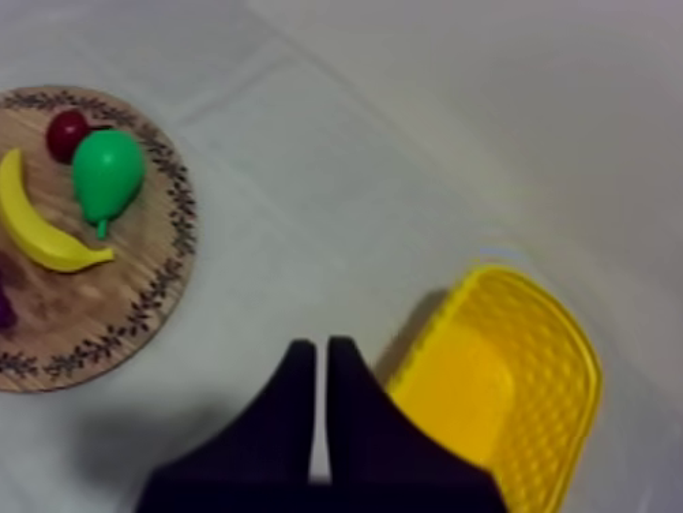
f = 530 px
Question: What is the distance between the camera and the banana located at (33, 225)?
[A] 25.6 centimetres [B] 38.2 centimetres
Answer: [B]

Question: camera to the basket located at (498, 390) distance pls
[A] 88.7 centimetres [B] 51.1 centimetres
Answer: [B]

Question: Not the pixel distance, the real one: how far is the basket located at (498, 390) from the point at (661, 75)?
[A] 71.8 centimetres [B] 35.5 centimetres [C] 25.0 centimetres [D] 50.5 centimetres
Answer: [B]

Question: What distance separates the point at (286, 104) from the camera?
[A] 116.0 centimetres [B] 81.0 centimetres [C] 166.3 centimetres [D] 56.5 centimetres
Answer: [D]

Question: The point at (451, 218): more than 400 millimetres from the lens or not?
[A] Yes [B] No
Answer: [A]

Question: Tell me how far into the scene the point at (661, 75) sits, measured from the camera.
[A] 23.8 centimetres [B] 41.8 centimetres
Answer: [B]

